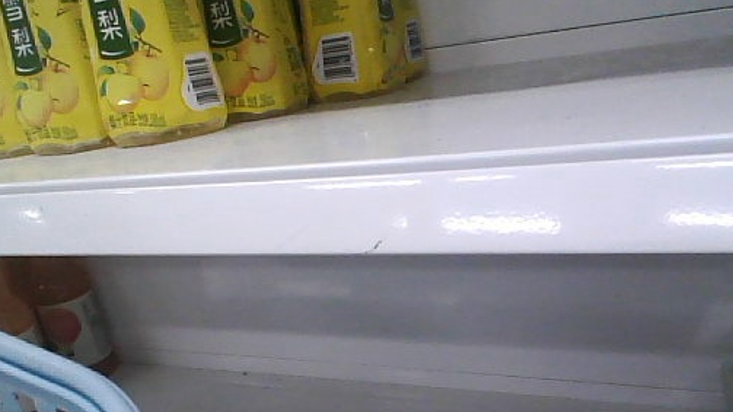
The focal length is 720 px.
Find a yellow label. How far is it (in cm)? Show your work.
Location: (161, 92)
Opposite edges: (92, 61), (206, 37)
Size in the image = sqrt((206 - 92)^2 + (61 - 37)^2) = 116 px
Real size ≈ 6.4 cm
Depth = focal length * real size / size in the image = 720 * 6.4 / 116 = 39.7 cm
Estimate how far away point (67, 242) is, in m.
0.345
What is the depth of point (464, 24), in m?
0.569
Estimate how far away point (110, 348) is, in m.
0.859
